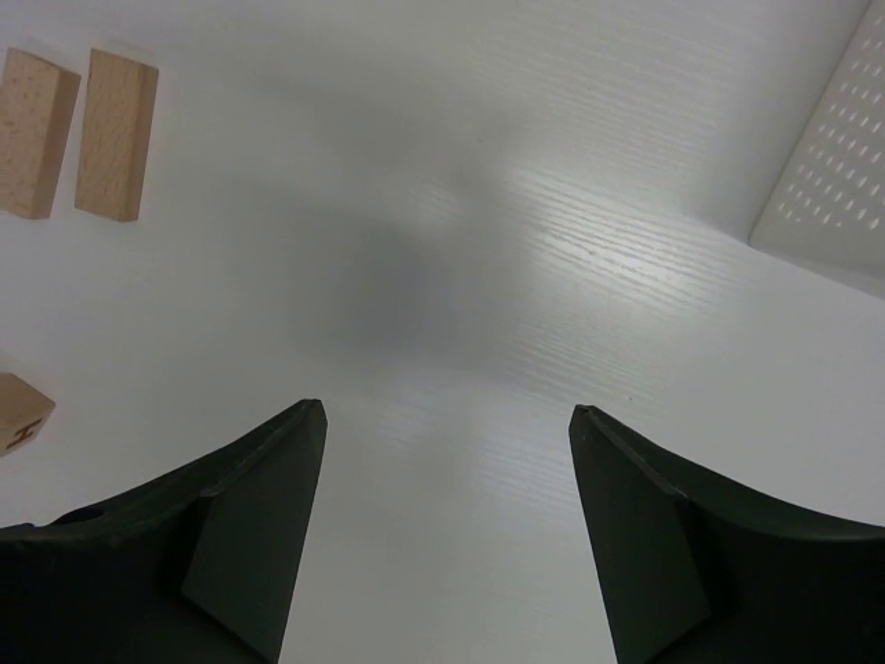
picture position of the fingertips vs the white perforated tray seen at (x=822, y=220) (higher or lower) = lower
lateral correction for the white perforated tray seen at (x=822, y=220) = right
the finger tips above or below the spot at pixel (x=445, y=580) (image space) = above
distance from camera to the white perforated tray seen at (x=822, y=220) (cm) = 21.4
